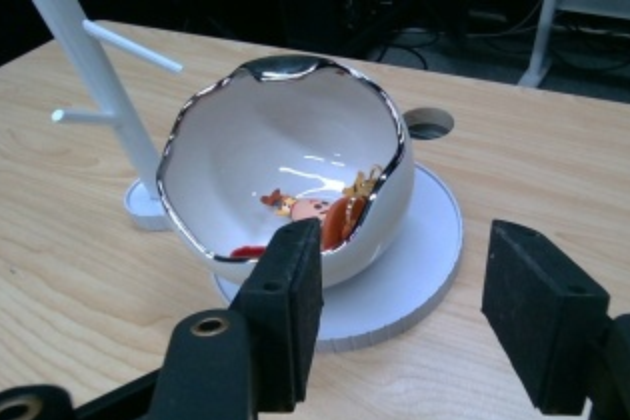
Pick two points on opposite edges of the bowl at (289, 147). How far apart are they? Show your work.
Physical span ≈ 13.2 cm
Opposite edges: (161, 164), (413, 176)
Span in pixels = √((413 - 161)² + (176 - 164)²) = 252 px
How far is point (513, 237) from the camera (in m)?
0.093
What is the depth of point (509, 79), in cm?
158.6
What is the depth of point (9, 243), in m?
0.330
